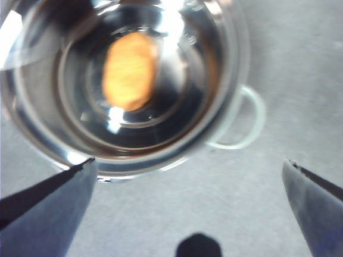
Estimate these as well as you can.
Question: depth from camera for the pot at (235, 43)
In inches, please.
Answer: The depth is 10.9 in.

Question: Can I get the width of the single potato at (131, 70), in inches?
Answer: That'd be about 2.1 in.

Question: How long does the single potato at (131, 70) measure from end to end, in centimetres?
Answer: Best guess, 8.8 cm.

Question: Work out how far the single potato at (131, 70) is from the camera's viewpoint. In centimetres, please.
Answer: Maybe 28.6 cm.

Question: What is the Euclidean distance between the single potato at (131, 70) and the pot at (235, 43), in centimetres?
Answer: I'd say 11.3 cm.

